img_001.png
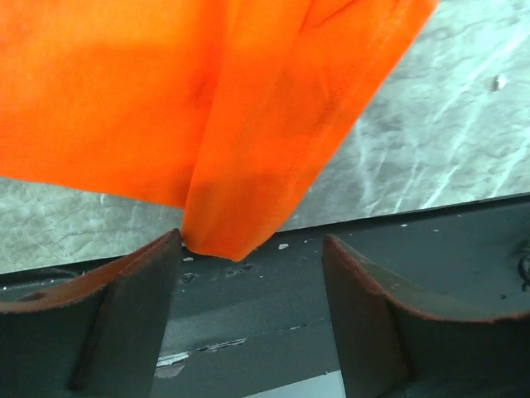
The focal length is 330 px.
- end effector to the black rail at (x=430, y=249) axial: 0.03m.
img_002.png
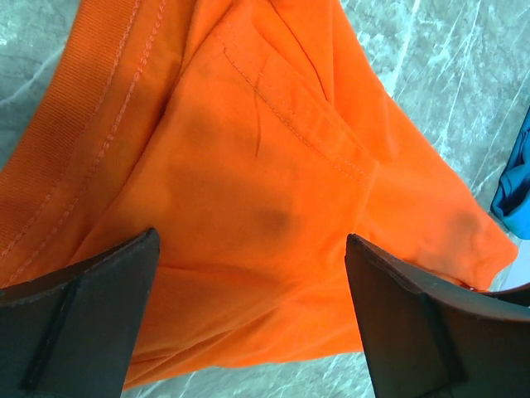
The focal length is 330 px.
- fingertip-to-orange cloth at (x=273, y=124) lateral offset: 0.01m right.
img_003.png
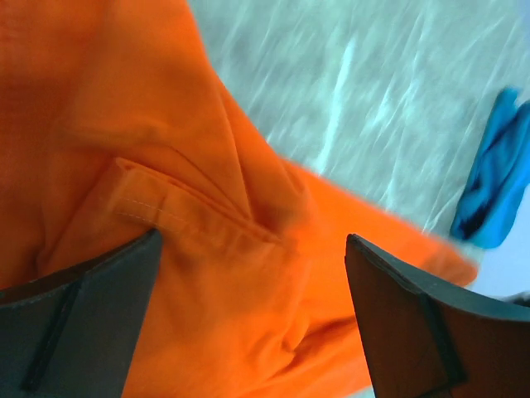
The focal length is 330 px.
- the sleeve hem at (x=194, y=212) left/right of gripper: Left.
